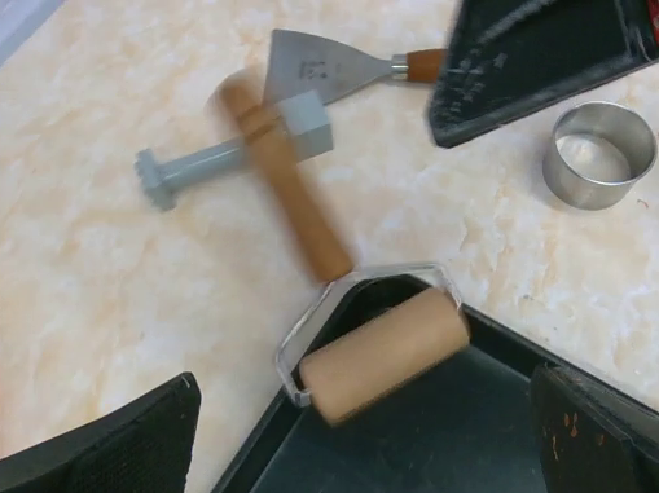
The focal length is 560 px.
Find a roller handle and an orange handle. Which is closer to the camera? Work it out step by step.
Roller handle: at (269, 148), depth ~ 28.2 cm
Orange handle: at (426, 58), depth ~ 42.6 cm
Depths: 28.2 < 42.6
Closer to the camera: roller handle
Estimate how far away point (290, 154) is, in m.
0.287
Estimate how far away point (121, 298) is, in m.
0.386
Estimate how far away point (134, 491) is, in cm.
10.3
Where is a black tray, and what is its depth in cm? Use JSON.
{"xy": [422, 472], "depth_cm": 34.6}
